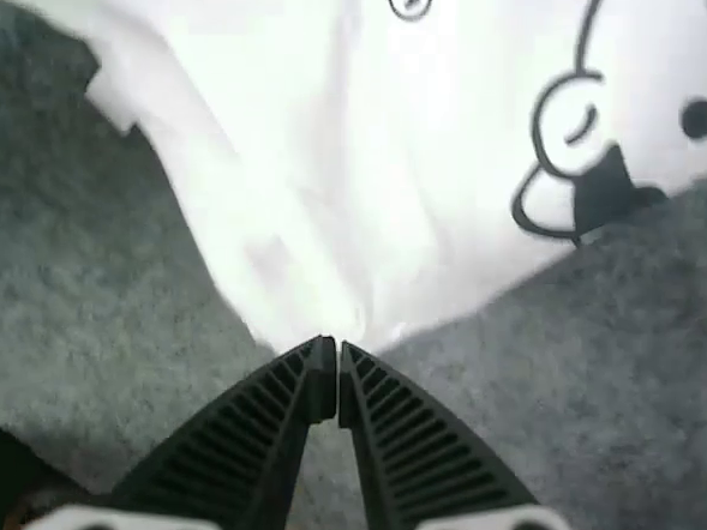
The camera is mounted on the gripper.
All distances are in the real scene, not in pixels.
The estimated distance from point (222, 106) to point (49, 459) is 0.174m.
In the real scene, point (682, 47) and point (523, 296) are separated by 0.093m, point to point.
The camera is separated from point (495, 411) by 0.219m.
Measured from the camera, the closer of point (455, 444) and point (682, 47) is point (455, 444).
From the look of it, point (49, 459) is 0.238m from the camera.
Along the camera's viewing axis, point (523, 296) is 0.196m out.
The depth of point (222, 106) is 0.172m.
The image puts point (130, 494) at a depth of 0.082m.
